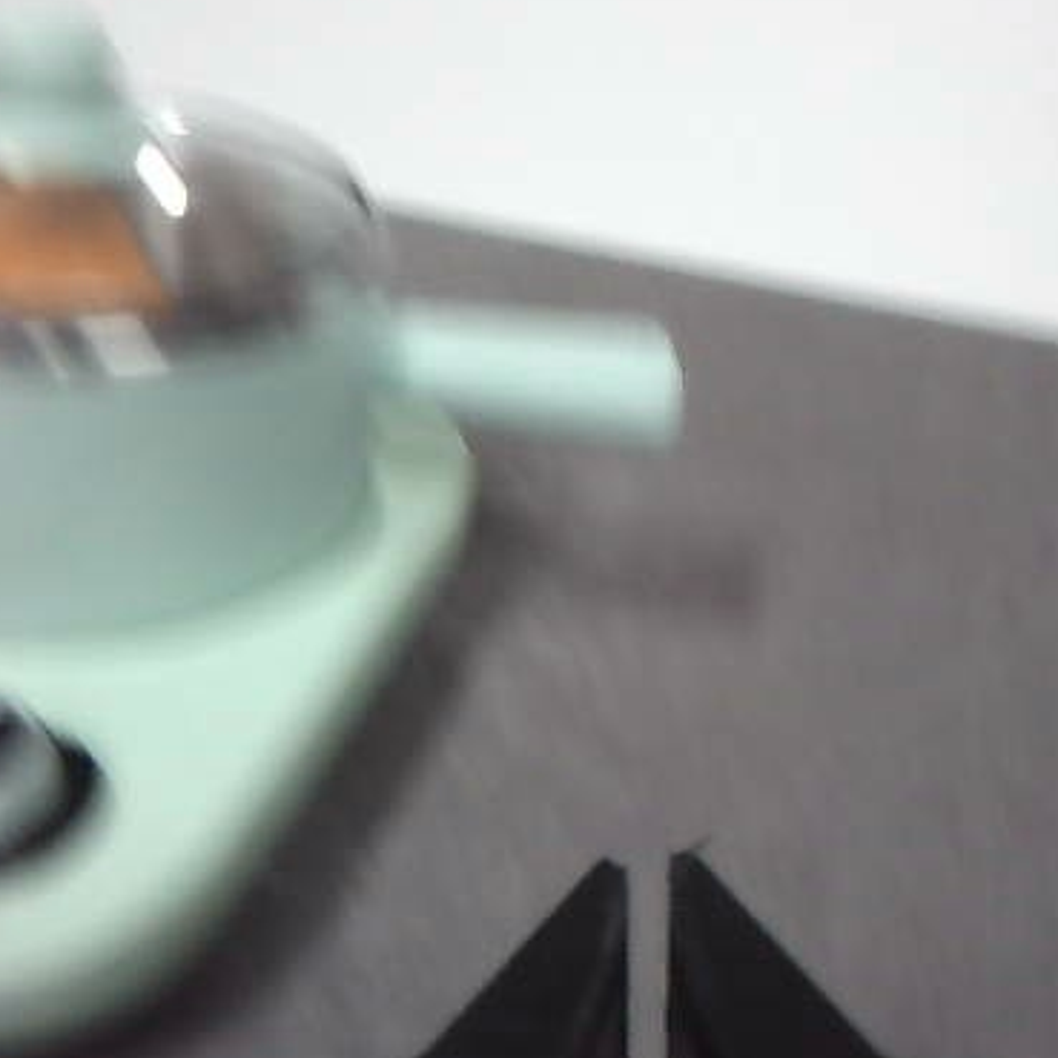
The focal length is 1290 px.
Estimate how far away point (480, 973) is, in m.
0.322
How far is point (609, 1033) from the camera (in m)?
0.102
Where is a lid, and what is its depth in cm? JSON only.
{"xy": [50, 225], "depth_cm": 32.9}
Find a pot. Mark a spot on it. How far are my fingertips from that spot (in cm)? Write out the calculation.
Where the fingertips would meet: at (652, 901), depth ~ 12.3 cm
Pot: at (67, 336), depth ~ 27.2 cm
Ahead = object depth - fingertip depth = 27.2 - 12.3 = 14.9 cm
Right of the fingertips ~ -12.1 cm
Down from the fingertips ~ -8.3 cm
Distance = sqrt(ahead**2 + right**2 + down**2) = sqrt(14.9**2 + (-12.1)**2 + (-8.3)**2) = 20.9 cm
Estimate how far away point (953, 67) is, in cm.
65.7
